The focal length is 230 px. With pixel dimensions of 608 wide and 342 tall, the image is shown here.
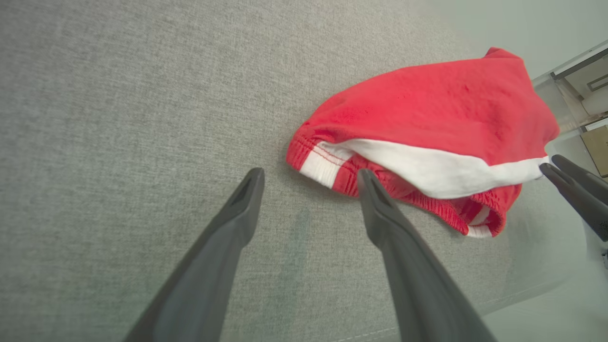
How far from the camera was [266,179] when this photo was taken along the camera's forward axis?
0.133 meters

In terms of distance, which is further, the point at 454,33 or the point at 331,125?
the point at 454,33

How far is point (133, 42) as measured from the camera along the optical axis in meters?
0.118

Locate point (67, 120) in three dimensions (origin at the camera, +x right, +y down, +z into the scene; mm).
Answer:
(-105, -19, 97)

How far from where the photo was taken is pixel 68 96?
99 millimetres

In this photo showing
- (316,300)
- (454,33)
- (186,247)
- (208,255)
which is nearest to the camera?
(208,255)

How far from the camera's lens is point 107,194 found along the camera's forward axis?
0.322 feet

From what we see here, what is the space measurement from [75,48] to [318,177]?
0.135 metres

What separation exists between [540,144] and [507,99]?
88 mm

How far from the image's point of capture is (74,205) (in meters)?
0.092

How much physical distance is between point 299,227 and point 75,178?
0.108 metres

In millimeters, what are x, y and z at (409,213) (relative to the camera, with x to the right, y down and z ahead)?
(82, 39, 179)

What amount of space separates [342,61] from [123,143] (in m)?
0.160

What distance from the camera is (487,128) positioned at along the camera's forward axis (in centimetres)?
17.1

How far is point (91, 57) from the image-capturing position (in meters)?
0.107

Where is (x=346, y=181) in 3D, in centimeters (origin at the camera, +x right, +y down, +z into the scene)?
(2.3, 1.0, 12.7)

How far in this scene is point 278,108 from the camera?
147mm

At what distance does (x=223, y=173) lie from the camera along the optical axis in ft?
0.403

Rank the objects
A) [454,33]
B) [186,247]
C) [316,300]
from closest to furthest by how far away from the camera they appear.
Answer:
[186,247] → [316,300] → [454,33]

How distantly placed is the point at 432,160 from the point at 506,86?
129 millimetres

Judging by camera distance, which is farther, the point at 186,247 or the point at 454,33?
the point at 454,33

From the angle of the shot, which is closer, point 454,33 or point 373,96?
point 373,96

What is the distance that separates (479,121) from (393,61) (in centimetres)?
9.7
